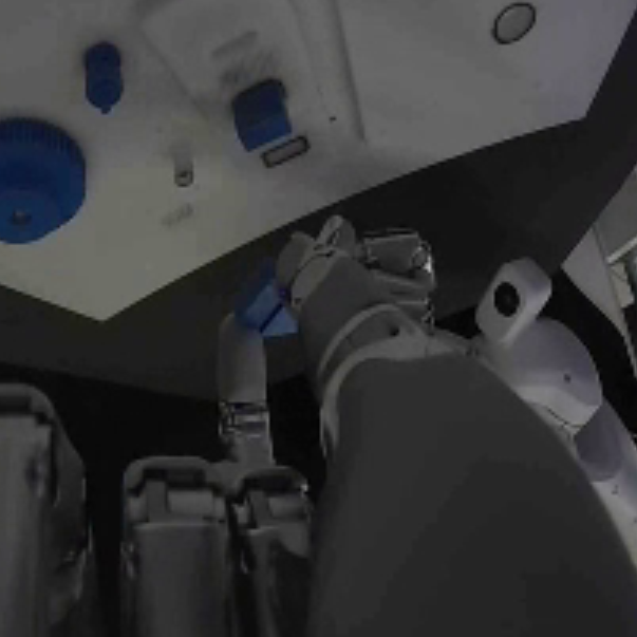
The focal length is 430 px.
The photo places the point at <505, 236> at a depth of 442 millimetres.
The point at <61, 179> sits 172 millimetres from the camera.
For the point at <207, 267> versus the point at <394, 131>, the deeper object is the point at <207, 267>.
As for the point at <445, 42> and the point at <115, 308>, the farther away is the point at <115, 308>.
